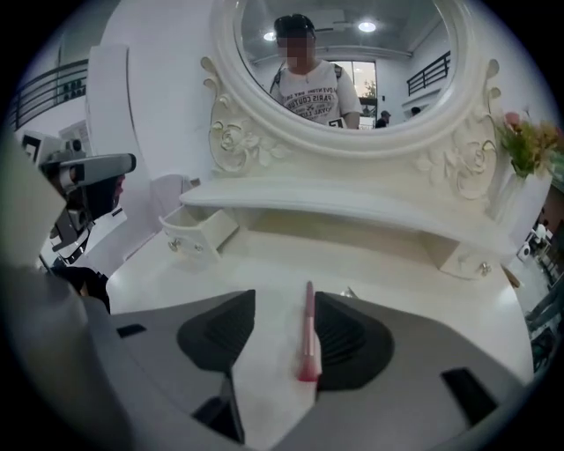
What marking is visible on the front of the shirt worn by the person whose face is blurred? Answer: The shirt has dark printed lettering on its front.
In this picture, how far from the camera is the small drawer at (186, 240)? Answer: 19.5cm
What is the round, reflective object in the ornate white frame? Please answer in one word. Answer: Mirror
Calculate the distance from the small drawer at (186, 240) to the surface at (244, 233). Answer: 11.4cm
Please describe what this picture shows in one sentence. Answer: The picture shows a gripper over a white dressing table with a pink brush between its jaws, small drawers on either side, and an ornate mirror reflecting a person.
